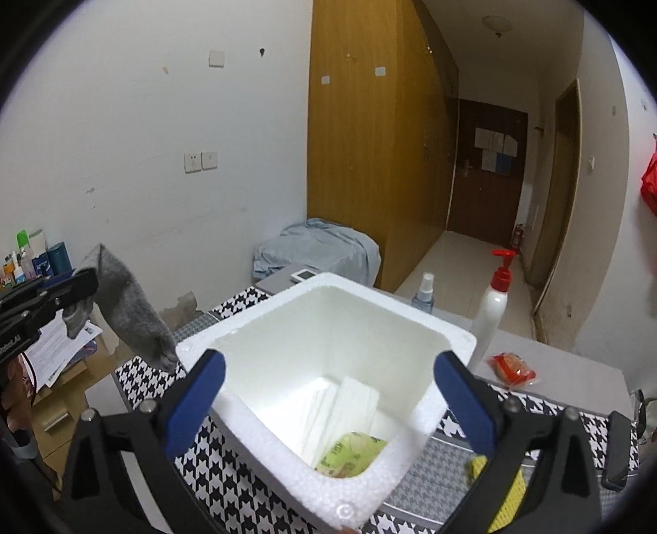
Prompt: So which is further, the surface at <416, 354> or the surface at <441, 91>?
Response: the surface at <441, 91>

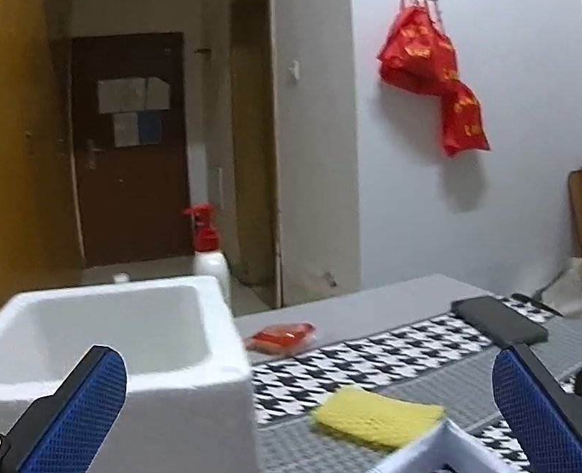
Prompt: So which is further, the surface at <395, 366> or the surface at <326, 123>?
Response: the surface at <326, 123>

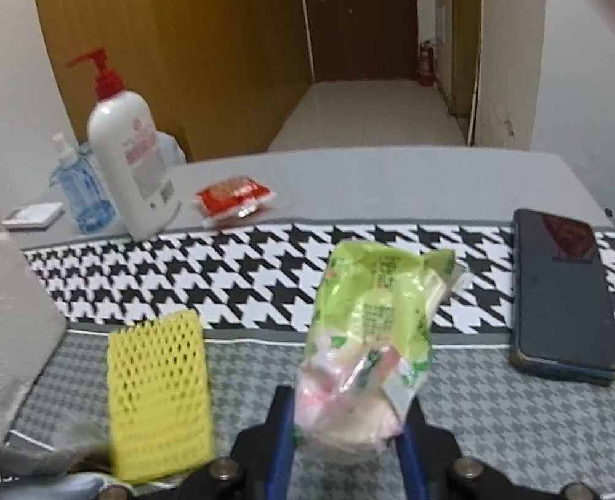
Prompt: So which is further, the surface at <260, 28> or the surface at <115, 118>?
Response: the surface at <260, 28>

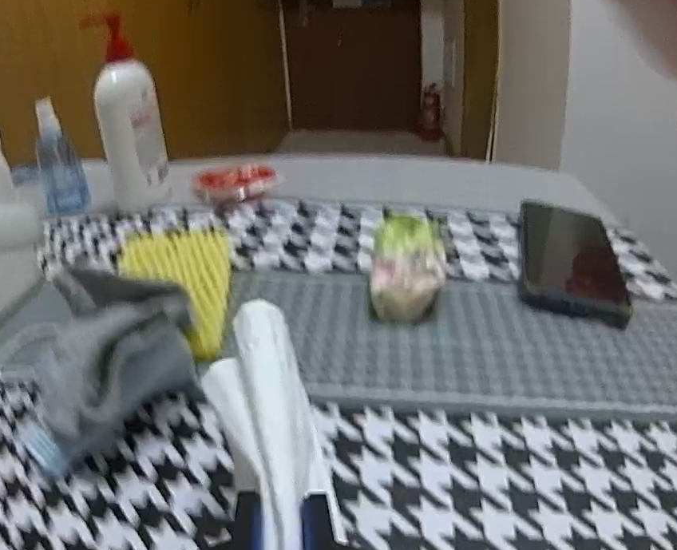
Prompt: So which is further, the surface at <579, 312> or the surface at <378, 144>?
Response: the surface at <378, 144>

